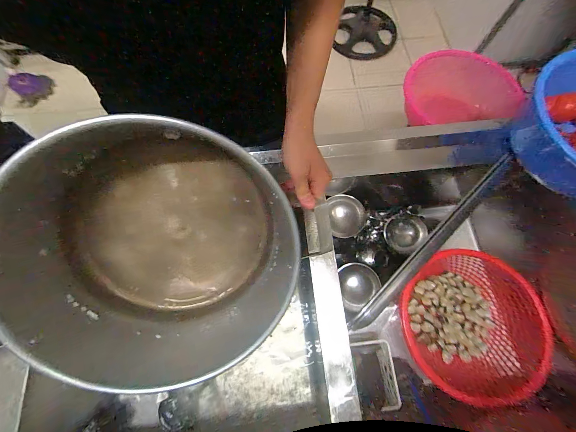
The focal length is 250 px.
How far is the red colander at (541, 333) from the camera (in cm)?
62.5
